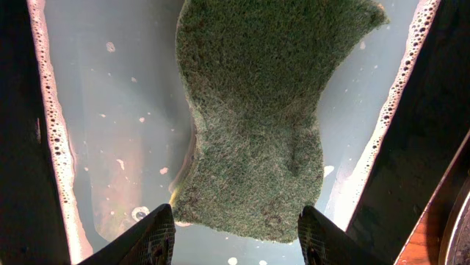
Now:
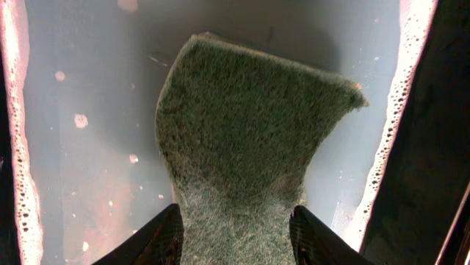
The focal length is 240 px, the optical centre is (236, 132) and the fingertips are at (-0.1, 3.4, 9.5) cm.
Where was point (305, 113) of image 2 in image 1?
[323, 33]
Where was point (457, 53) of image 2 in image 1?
out of view
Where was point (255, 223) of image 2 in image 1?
[270, 144]
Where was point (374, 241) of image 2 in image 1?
[380, 174]
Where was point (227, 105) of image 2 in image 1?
[246, 22]
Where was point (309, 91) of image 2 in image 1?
[329, 8]
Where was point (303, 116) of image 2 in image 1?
[321, 36]
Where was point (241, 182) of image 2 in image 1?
[258, 102]
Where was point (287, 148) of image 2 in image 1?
[303, 70]
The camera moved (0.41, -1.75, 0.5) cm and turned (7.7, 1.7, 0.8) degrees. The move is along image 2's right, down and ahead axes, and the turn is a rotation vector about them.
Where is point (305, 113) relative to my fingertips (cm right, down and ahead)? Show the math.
In image 1: (323, 33)
Lens distortion: small
Without the rotation = (323, 33) rotated by (-7.7, -1.7, -0.8) degrees = (310, 69)
Parallax in y = 69 − 113 = -44 px
Pixels from centre = 69 − 132 = -63 px
Depth = (focal length × move down − pixels from centre × move ahead) ÷ parallax = (240 × (-1.75) − (-63) × 0.5) ÷ (-44) = (-420 − (-31.5)) ÷ (-44) = -388.5 ÷ (-44) = 8.8 cm
Right of the camera = (x − centre x) × depth ÷ focal length = (305 − 236) × 8.8 ÷ 240 = 2.5 cm
Down from the camera = (y − centre y) × depth ÷ focal length = (113 − 132) × 8.8 ÷ 240 = -0.7 cm
From the fingertips = (right, down, depth) − fingertips = (2.5, -0.7, 8.8) − (-0.1, 3.4, 9.5) = (2.6, -4.1, -0.7) cm
Between the fingers? no
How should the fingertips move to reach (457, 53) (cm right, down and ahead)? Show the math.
In image 1: out of view, so can't triangulate
Depth ≈ 9.3 cm
Right of the camera = (x − centre x) × depth ÷ focal length = (457 − 236) × 9.3 ÷ 240 = 8.6 cm
Down from the camera = (y − centre y) × depth ÷ focal length = (53 − 132) × 9.3 ÷ 240 = -3.1 cm
From the fingertips = (right, down, depth) − fingertips = (8.6, -3.1, 9.3) − (-0.1, 3.4, 9.5) = (8.7, -6.5, -0.2) cm
Between the fingers? no
